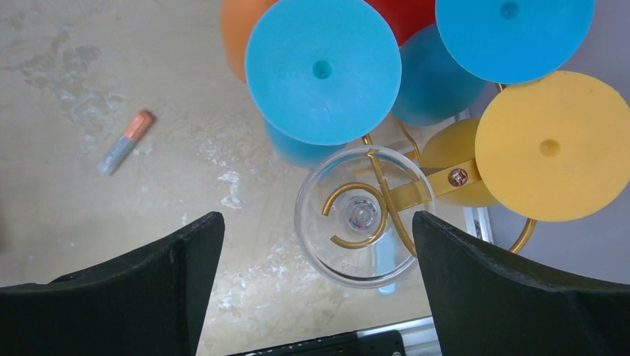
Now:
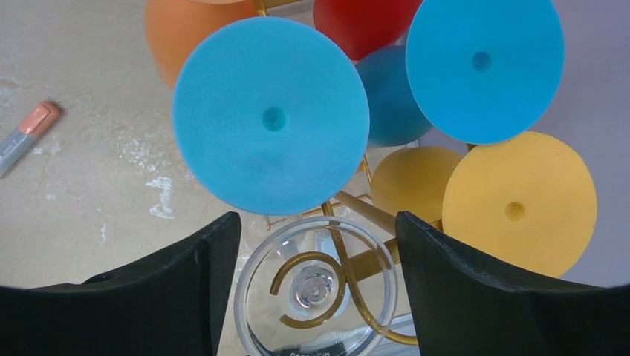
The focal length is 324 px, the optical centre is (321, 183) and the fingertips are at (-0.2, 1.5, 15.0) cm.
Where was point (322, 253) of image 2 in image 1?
[365, 184]
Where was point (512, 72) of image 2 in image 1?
[541, 17]
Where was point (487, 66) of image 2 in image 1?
[515, 14]
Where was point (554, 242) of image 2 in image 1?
[593, 176]
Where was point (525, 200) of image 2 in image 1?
[560, 137]
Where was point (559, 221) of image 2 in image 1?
[597, 156]
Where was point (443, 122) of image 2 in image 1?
[471, 66]
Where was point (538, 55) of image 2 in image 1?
out of view
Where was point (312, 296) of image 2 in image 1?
[360, 219]
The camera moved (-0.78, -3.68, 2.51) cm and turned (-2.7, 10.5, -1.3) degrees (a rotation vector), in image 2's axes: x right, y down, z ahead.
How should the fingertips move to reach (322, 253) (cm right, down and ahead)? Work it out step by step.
In image 1: (365, 184)
Lens distortion: small
Without the rotation = (365, 184) rotated by (2.7, -10.5, 1.3) degrees = (305, 169)
Disparity in y = 169 - 253 = -84 px
Pixels from centre = 169 - 183 = -14 px
Depth = (focal length * move down - pixels from centre * move ahead) / disparity = (324 * (-3.68) - (-14) * 2.51) / (-84) = (-1192.32 - (-35.14)) / (-84) = -1157.18 / (-84) = 13.8 cm
Right of the camera = (x - centre x) * depth / focal length = (322 - 321) * 13.8 / 324 = 0.0 cm
Down from the camera = (y - centre y) * depth / focal length = (253 - 183) * 13.8 / 324 = 3.0 cm
From the fingertips = (right, down, depth) - fingertips = (0.0, 3.0, 13.8) - (-0.2, 1.5, 15.0) = (0.2, 1.5, -1.2) cm
If I closed now, would that point be between the fingertips? yes
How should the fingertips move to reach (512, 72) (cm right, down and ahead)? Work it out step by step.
In image 1: (541, 17)
Lens distortion: small
Without the rotation = (541, 17) rotated by (2.7, -10.5, 1.3) degrees = (470, 19)
Disparity in y = 19 - 72 = -53 px
Pixels from centre = 19 - 183 = -164 px
Depth = (focal length * move down - pixels from centre * move ahead) / disparity = (324 * (-3.68) - (-164) * 2.51) / (-53) = (-1192.32 - (-411.64)) / (-53) = -780.68 / (-53) = 14.7 cm
Right of the camera = (x - centre x) * depth / focal length = (512 - 321) * 14.7 / 324 = 8.7 cm
Down from the camera = (y - centre y) * depth / focal length = (72 - 183) * 14.7 / 324 = -5.0 cm
From the fingertips = (right, down, depth) - fingertips = (8.7, -5.0, 14.7) - (-0.2, 1.5, 15.0) = (8.9, -6.5, -0.3) cm
If I closed now, would that point be between the fingertips? no
